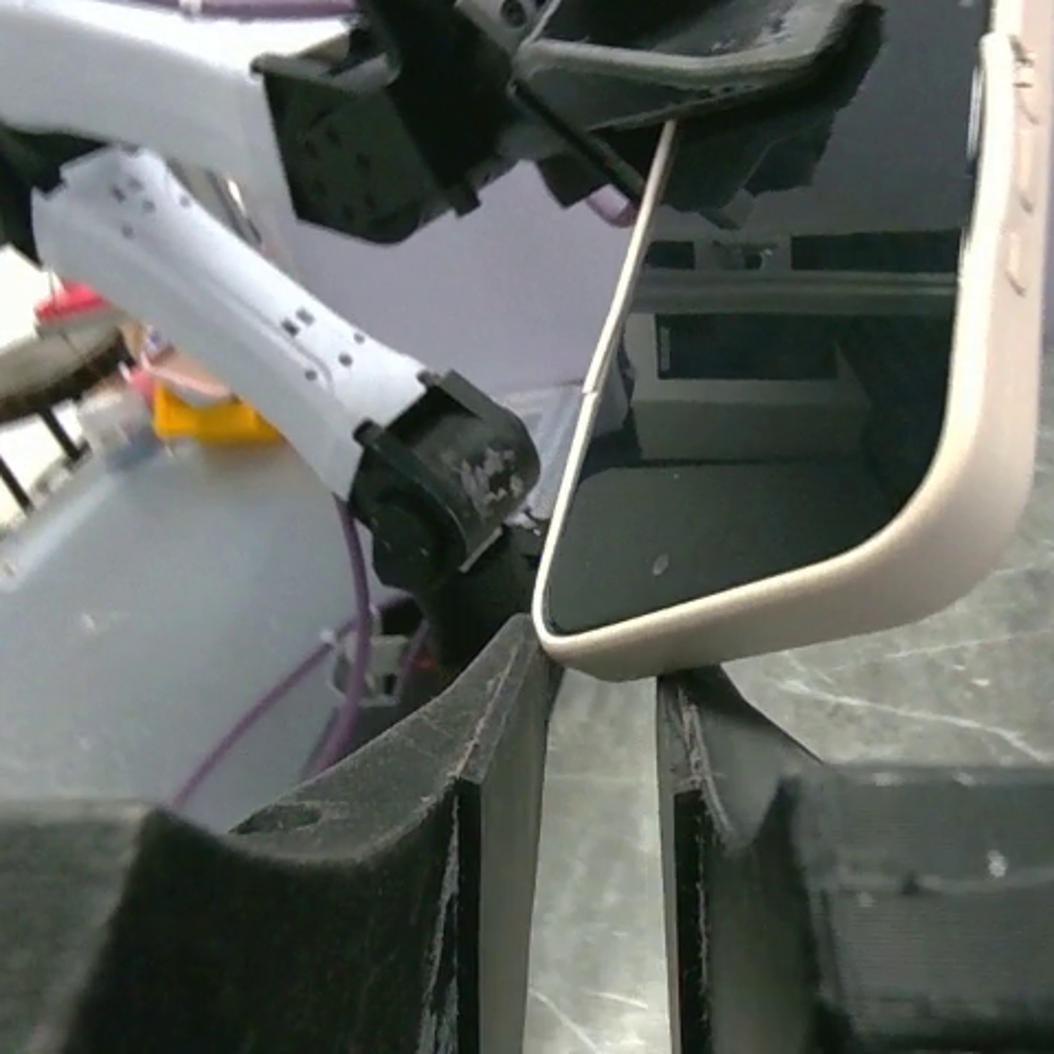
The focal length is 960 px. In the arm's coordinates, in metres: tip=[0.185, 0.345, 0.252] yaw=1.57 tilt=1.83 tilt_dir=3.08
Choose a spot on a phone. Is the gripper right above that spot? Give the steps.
Phone: pixel (795, 488)
Going straight down, the gripper lands at: (610, 642)
Offset right in the picture ~ 0.032 m
Offset up in the picture ~ -0.024 m (as if seen from straight overhead; perspective puts the point's pixel above the landing spot)
Picture right, in the arm's axes = (cos(yaw), sin(yaw)) = (cos(1.57), sin(1.57)) = (0.001, 1.000)
Picture up, in the arm's axes = (-sin(yaw), cos(yaw)) = (-1.000, 0.001)
Move = offset right * picture right + offset up * picture up = 0.032 * (0.001, 1.000) + (-0.024) * (-1.000, 0.001) = (0.024, 0.032) m
Target = tip + move = (0.185, 0.345) + (0.024, 0.032) = (0.209, 0.377) m
Length of the move = sqrt(0.024**2 + 0.032**2) = 0.040 m
Lined up (within 0.02 m)? 0.040 >= 0.02, so no
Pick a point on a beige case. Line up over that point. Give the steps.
Beige case: pixel (879, 587)
Going straight down, the gripper lands at: (610, 642)
Offset right in the picture ~ 0.038 m
Offset up in the picture ~ -0.039 m (as if seen from straight overhead; perspective puts the point's pixel above the landing spot)
Picture right, in the arm's axes = (cos(yaw), sin(yaw)) = (cos(1.57), sin(1.57)) = (0.001, 1.000)
Picture up, in the arm's axes = (-sin(yaw), cos(yaw)) = (-1.000, 0.001)
Move = offset right * picture right + offset up * picture up = 0.038 * (0.001, 1.000) + (-0.039) * (-1.000, 0.001) = (0.039, 0.038) m
Target = tip + move = (0.185, 0.345) + (0.039, 0.038) = (0.224, 0.383) m
Length of the move = sqrt(0.039**2 + 0.038**2) = 0.054 m
Lined up already (within 0.02 m)? 0.054 >= 0.02, so no
